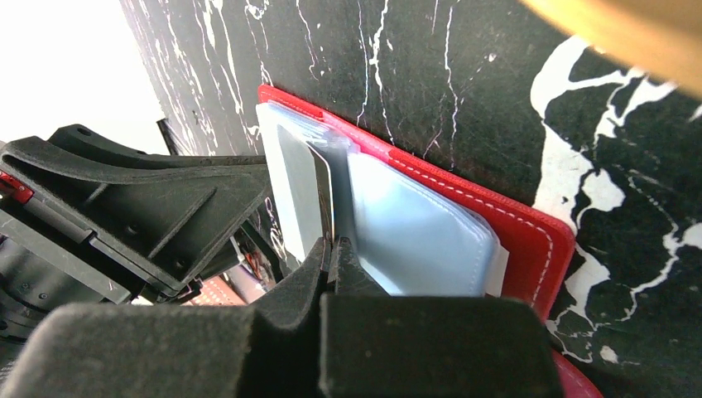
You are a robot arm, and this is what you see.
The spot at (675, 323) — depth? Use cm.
About 7.1 cm

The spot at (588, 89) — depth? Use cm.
About 6.6 cm

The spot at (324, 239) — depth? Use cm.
About 13.9 cm

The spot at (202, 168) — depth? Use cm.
About 19.0 cm

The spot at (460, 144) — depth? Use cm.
About 9.6 cm

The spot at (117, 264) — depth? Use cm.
About 18.5 cm

